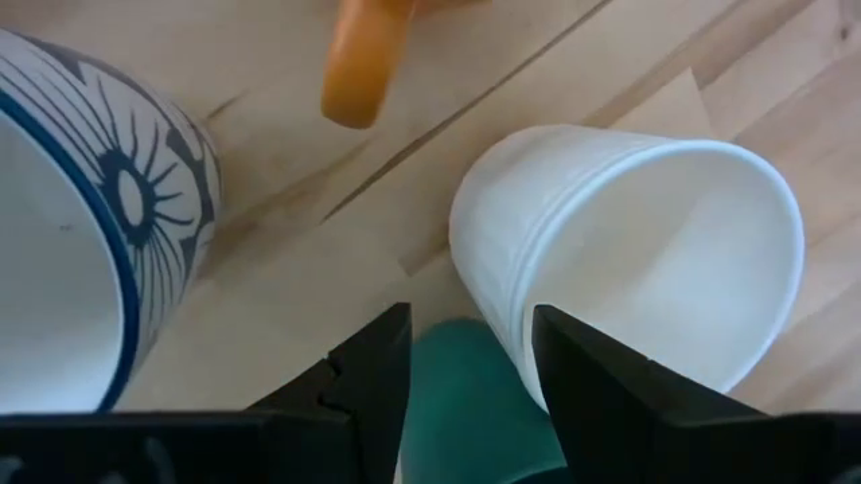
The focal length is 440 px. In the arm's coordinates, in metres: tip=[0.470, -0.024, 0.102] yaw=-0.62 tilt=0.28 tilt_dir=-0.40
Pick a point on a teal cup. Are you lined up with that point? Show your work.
Teal cup: at (458, 402)
Going straight down, the gripper lands at: (405, 236)
Offset right in the image: about 0.008 m
Offset up in the image: about -0.049 m
Image right, in the arm's axes = (cos(yaw), sin(yaw)) = (cos(-0.62), sin(-0.62)) = (0.814, -0.581)
Image up, in the arm's axes = (-sin(yaw), cos(yaw)) = (0.581, 0.814)
Move = offset right * image right + offset up * image up = 0.008 * (0.814, -0.581) + (-0.049) * (0.581, 0.814) = (-0.022, -0.045) m
Goal = tip + move = (0.470, -0.024) + (-0.022, -0.045) = (0.448, -0.069) m
Length of the move = sqrt((-0.022)^2 + (-0.045)^2) = 0.050 m
Lined up (within 0.02 m)? 0.050 >= 0.02, so no
